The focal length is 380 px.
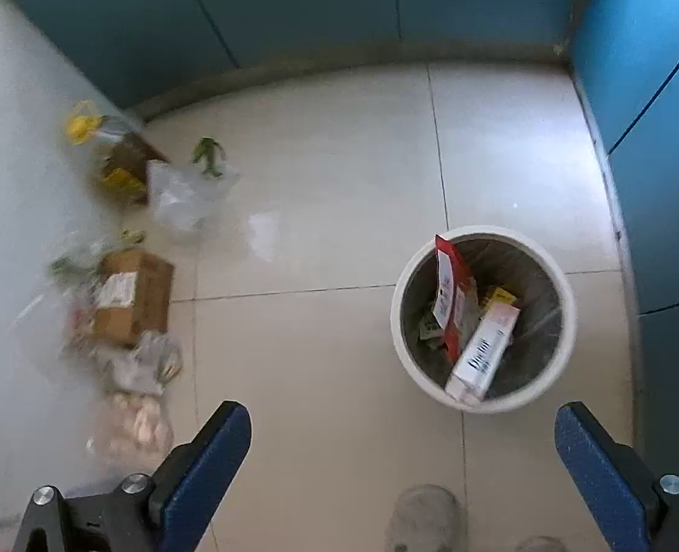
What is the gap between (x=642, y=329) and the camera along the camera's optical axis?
506mm

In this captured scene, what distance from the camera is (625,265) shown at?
0.57m

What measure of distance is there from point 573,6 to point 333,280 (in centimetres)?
78.6

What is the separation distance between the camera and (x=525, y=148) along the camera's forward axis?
2.232 ft

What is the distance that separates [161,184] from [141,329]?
11.37 inches

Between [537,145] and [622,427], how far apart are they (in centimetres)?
61.4

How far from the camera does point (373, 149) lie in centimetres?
75.5

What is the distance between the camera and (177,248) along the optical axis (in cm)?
80.6

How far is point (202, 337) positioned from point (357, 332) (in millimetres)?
332

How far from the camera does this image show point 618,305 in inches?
22.08

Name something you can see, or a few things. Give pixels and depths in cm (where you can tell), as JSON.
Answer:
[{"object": "white round trash bin", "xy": [563, 302], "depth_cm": 40.4}, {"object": "red packet", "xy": [453, 284]}, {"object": "white toothpaste box", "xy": [483, 355]}, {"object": "cardboard box", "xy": [131, 296], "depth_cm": 64.1}, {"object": "yellow cap", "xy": [83, 127]}]

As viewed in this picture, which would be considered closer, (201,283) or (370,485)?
(370,485)

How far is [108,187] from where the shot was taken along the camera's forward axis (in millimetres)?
803

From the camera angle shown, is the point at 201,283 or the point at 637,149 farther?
the point at 201,283

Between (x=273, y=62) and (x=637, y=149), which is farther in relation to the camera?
(x=273, y=62)

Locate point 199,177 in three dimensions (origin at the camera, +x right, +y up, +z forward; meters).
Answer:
(-0.329, 0.225, 0.791)

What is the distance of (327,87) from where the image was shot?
2.719 feet

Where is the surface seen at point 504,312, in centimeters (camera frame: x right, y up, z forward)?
(23.6, -5.2, 49.2)
